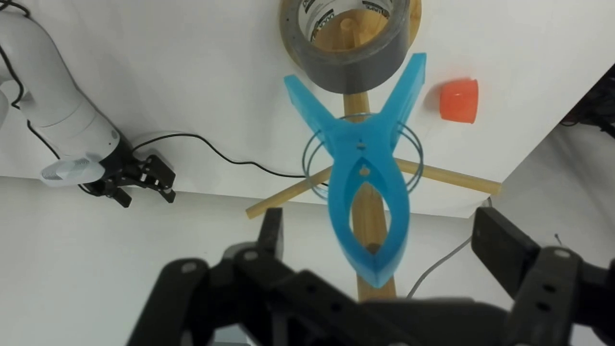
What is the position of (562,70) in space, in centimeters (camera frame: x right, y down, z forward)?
(33.9, -13.9, 47.2)

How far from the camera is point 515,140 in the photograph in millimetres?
575

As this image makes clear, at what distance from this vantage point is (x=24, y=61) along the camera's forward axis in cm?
40.7

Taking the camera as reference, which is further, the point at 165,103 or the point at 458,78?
the point at 165,103

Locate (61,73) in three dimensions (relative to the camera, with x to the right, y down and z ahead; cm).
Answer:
(-32.3, -13.1, 46.1)

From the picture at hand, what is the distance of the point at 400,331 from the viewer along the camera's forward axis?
75 mm

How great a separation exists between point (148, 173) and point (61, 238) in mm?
231

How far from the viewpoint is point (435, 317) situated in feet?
0.294

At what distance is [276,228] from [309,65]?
0.658ft

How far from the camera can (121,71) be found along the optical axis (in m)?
0.482

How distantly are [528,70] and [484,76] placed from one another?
0.056 m

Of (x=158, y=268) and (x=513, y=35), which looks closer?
(x=513, y=35)

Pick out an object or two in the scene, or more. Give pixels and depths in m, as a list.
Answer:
- light-blue peg (363,130): 0.171 m

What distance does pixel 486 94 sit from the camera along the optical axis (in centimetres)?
50.4

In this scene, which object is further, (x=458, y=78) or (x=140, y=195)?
(x=140, y=195)

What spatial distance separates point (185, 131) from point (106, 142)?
0.372 ft

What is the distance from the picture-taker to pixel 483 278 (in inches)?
26.53

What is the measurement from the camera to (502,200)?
36.11 inches
